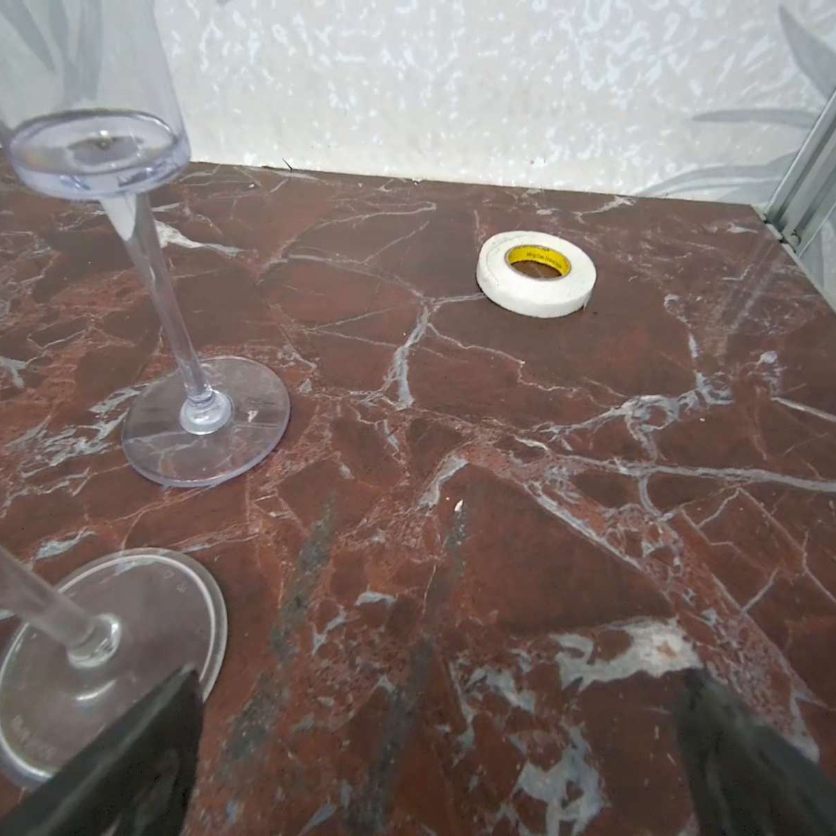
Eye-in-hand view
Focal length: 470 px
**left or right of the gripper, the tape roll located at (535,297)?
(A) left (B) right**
(B) right

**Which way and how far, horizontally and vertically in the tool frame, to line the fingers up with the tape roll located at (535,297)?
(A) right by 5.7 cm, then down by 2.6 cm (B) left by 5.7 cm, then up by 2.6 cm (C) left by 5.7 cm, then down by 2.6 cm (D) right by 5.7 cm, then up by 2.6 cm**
(D) right by 5.7 cm, then up by 2.6 cm

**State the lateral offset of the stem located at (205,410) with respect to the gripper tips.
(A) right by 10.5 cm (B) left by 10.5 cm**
(B) left by 10.5 cm

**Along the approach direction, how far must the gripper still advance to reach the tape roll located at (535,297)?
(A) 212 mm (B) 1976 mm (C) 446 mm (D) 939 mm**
(A) 212 mm

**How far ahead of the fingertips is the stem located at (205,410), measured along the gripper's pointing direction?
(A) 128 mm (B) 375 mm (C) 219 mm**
(A) 128 mm

